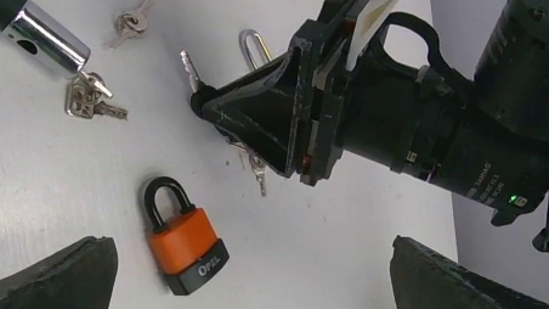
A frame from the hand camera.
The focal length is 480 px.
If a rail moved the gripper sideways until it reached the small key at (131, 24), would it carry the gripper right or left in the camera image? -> Left
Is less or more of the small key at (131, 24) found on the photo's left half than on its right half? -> More
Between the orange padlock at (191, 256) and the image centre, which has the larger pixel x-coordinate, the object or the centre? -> The centre
